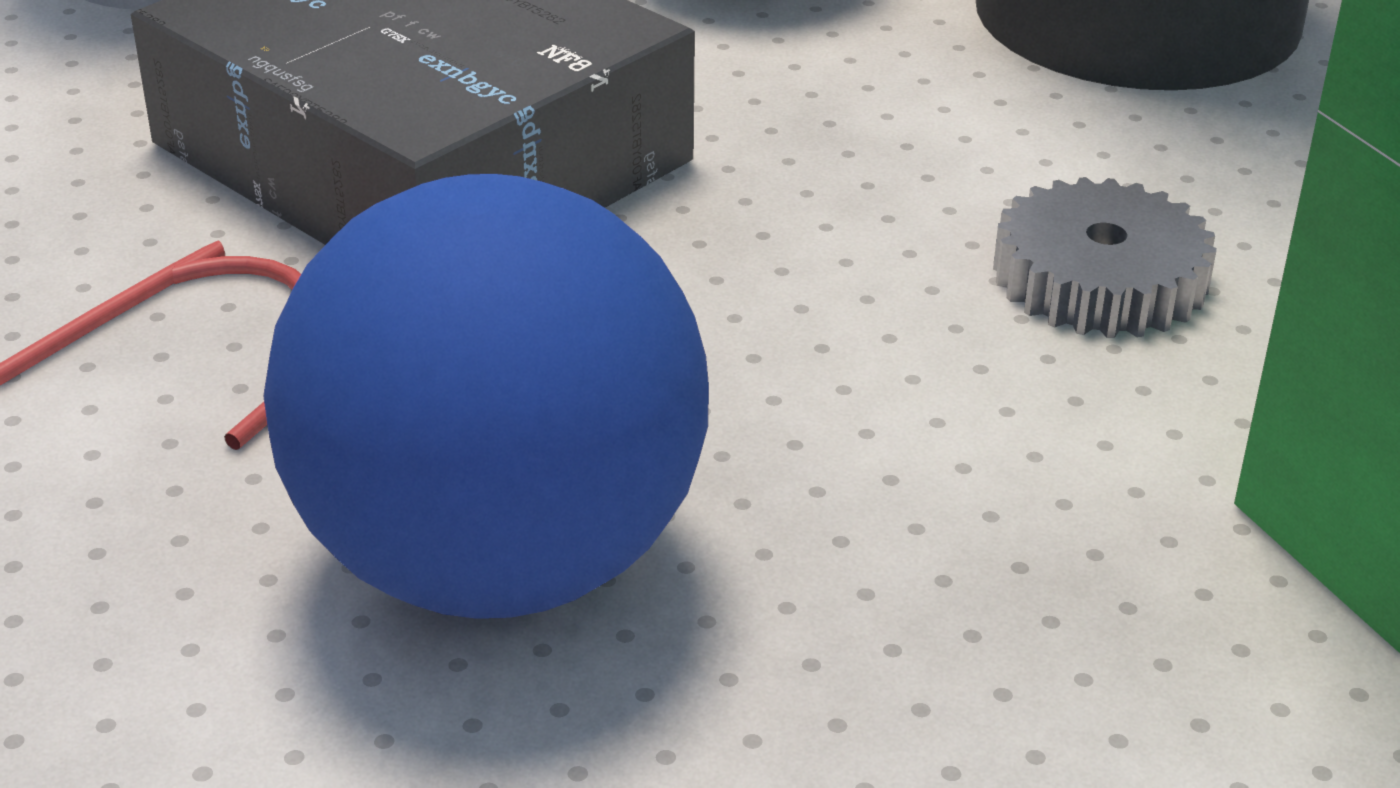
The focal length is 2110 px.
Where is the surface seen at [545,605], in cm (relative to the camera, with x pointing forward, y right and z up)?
(31.0, -2.3, -3.1)

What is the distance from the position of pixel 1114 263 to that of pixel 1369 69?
102 mm

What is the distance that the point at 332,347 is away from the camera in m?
0.293

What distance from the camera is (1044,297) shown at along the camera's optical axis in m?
0.394

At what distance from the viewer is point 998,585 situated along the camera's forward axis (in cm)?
33.6

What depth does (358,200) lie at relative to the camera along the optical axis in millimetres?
395

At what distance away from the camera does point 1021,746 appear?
12.14 inches

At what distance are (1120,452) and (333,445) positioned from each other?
5.61 inches

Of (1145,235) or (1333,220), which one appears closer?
(1333,220)

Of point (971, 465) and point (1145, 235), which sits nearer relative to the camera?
point (971, 465)

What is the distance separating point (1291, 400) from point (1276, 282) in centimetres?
8.1

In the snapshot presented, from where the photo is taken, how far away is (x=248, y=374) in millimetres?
379

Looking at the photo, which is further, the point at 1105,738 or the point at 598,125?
the point at 598,125

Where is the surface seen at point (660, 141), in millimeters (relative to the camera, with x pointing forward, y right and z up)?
(428, -8, 51)

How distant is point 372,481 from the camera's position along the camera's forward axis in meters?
0.291

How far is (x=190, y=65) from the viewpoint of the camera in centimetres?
41.6

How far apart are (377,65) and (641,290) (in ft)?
0.419
